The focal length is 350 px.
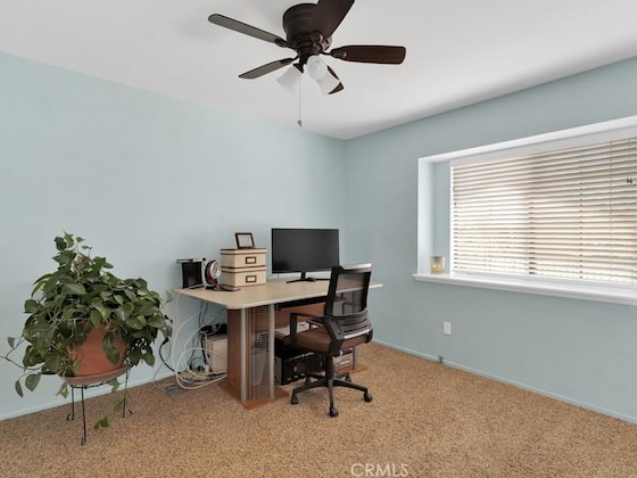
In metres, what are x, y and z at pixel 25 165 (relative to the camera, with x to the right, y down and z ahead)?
(-2.01, -0.50, 2.43)

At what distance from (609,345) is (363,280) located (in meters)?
1.77

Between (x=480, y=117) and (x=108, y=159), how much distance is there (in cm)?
313

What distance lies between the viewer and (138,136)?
288cm

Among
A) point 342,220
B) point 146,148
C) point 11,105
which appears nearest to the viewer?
point 11,105

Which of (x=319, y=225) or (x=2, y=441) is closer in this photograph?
(x=2, y=441)

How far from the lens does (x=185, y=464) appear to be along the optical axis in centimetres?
191

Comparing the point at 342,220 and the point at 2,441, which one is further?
the point at 342,220

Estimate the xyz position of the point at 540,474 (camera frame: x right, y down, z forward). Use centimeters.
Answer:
(118, 124, 182)

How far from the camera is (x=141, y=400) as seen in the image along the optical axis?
8.71 feet

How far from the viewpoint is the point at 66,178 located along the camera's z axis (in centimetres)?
258

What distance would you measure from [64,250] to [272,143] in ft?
7.36

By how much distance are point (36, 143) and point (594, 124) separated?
3.93 metres

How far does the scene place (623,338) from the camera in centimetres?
234

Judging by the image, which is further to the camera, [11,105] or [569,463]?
[11,105]

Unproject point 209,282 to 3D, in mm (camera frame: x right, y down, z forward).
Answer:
(-940, 379, 3039)

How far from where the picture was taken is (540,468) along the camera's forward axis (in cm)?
186

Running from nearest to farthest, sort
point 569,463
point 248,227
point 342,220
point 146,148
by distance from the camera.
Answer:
point 569,463, point 146,148, point 248,227, point 342,220

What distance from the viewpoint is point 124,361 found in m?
2.08

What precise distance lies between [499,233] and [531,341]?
1002mm

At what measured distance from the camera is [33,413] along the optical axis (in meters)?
2.45

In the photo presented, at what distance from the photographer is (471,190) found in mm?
3470

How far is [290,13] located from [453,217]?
2613 millimetres
